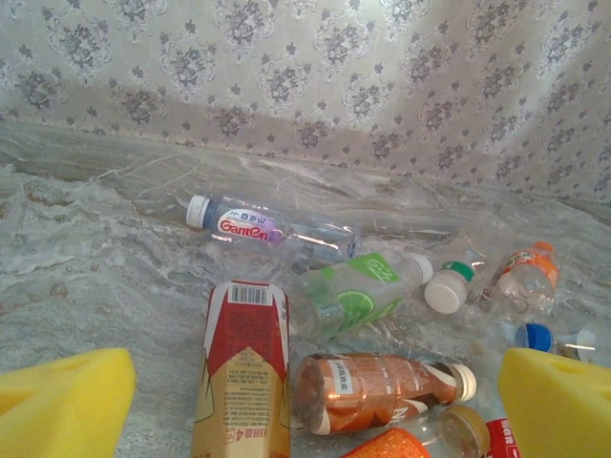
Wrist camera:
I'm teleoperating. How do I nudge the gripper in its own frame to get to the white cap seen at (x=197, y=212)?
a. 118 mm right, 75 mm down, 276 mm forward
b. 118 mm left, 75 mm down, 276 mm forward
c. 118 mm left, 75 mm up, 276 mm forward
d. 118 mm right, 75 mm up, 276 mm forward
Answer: b.
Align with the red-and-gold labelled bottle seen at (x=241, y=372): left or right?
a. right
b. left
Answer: b.
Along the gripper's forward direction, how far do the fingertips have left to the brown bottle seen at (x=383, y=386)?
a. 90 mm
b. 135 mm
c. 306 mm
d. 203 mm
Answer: b.
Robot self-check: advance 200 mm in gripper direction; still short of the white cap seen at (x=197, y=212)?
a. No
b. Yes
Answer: b.
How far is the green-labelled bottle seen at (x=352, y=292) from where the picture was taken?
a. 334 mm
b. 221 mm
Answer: a.
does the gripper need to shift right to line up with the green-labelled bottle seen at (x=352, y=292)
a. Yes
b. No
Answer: a.
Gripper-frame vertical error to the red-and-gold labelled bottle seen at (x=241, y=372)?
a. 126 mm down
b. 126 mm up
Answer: a.
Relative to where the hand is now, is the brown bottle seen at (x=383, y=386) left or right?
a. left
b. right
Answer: b.
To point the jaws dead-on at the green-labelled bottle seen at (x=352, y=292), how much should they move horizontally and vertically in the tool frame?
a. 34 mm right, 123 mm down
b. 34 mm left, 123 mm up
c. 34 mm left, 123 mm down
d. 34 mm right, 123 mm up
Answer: a.
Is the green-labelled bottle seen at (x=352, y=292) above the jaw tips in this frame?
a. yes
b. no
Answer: a.
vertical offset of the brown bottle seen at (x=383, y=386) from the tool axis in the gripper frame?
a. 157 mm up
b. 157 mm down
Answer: b.
